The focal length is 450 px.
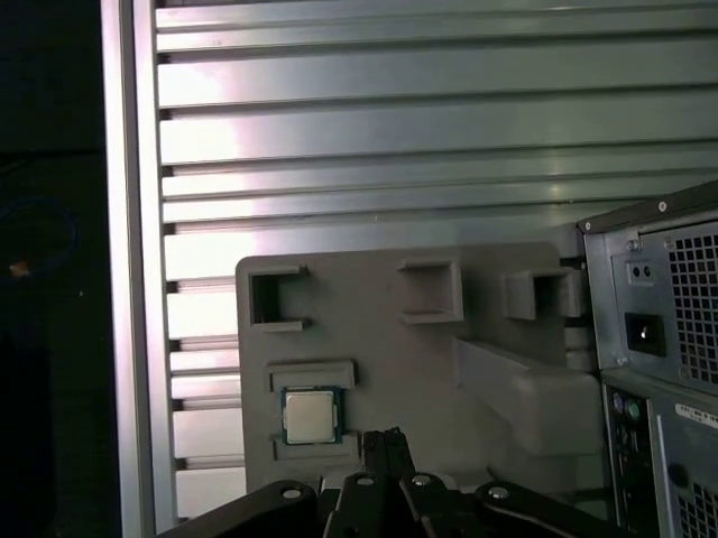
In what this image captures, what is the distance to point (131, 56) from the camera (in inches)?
12.14

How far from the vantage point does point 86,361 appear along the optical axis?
1.143 m

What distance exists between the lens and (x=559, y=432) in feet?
0.510

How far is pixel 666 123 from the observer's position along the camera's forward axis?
312mm

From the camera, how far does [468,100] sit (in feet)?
1.018

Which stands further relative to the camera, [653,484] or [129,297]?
[129,297]

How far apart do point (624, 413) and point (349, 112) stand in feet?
0.869

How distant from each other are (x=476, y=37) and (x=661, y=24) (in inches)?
5.29

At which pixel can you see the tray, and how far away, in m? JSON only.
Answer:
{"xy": [370, 308], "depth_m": 0.296}

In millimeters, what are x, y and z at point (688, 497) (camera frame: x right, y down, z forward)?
(167, 114, 224)

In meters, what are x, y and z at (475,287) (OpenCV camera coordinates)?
(0.078, 0.009, 0.299)

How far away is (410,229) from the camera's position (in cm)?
30.5

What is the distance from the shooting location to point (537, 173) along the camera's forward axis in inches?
12.17

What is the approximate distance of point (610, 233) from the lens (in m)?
0.290

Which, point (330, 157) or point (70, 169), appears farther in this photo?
point (70, 169)

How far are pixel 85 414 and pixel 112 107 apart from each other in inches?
43.25

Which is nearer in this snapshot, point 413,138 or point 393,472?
point 393,472

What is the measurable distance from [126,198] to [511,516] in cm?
30.1
